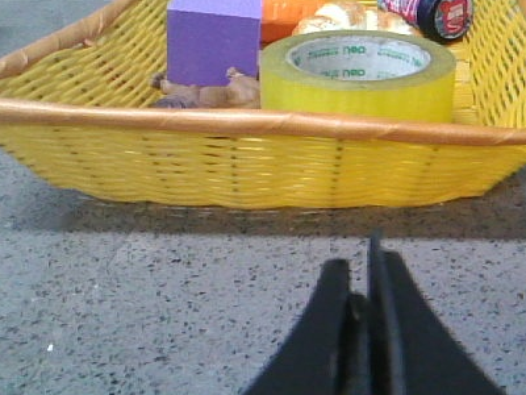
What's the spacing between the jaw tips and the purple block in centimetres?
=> 33.3 cm
